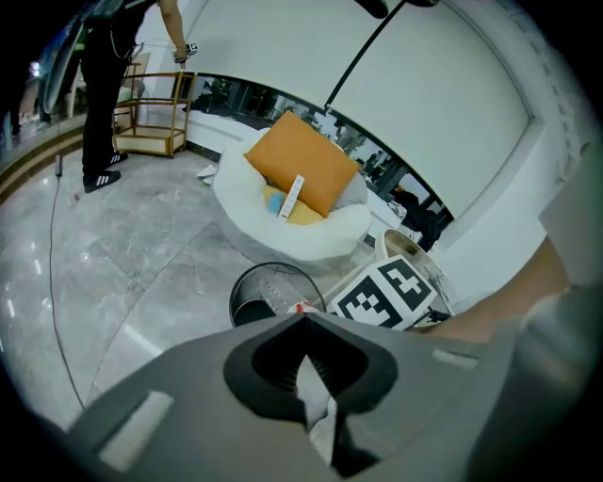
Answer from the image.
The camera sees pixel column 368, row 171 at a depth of 148.7 centimetres.
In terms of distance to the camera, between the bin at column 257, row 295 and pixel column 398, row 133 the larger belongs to pixel column 398, row 133.
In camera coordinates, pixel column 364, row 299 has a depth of 12.3 centimetres.
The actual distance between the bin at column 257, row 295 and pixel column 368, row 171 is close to 170.8 centimetres.
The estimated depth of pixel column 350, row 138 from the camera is 137.2 centimetres.
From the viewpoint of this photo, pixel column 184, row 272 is 44.2 centimetres away.
